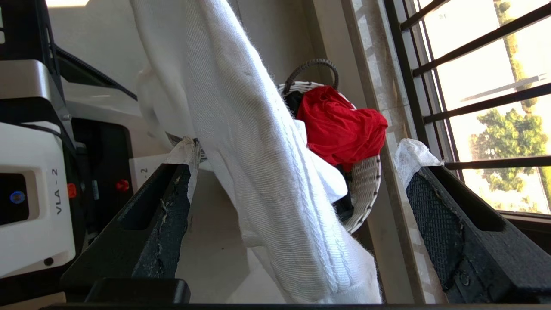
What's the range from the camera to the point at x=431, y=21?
670 mm.

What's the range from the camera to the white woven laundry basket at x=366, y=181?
708 mm.

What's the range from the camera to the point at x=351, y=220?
657 mm.

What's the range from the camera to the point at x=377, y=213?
888 mm.

